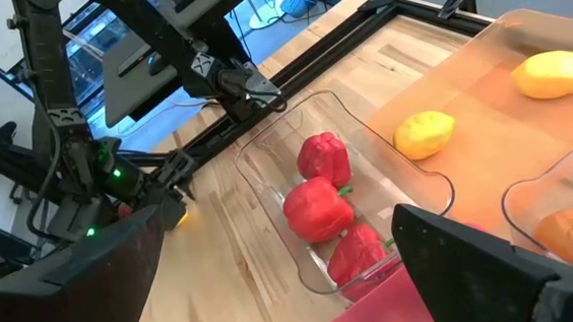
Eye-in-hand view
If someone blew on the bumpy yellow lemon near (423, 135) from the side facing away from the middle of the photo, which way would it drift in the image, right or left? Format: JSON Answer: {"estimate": "left"}
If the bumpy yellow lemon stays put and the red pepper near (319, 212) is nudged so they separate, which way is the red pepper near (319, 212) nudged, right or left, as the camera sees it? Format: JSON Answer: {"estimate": "left"}
